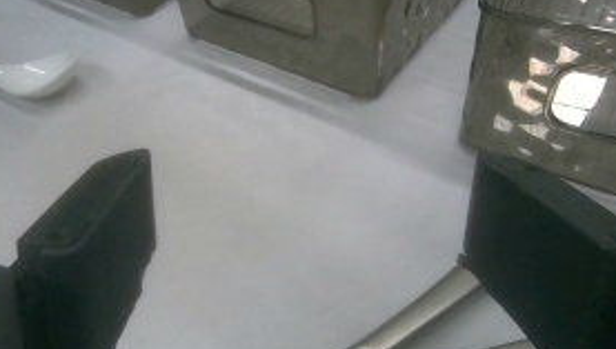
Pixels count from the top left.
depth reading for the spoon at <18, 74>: 29.6cm
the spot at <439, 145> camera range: 24.7cm
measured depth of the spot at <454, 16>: 32.2cm
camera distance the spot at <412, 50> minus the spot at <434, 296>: 9.5cm
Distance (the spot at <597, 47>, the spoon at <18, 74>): 31.4cm
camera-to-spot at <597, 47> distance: 17.6cm
